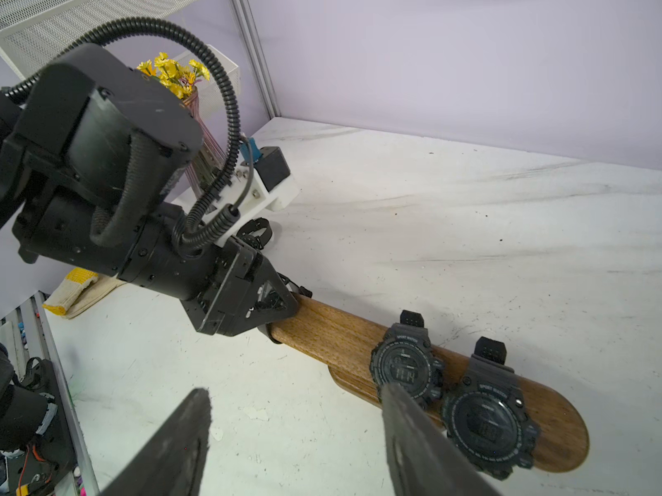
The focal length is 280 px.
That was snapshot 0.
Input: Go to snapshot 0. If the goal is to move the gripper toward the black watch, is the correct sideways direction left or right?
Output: right
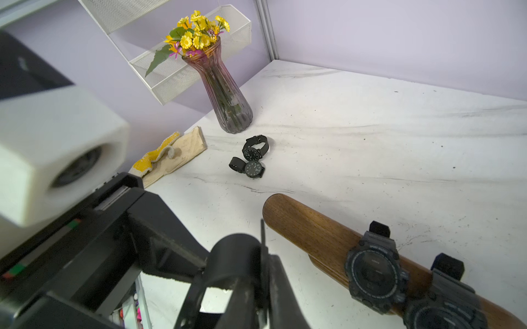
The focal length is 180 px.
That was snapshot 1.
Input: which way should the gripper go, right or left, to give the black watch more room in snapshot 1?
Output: left
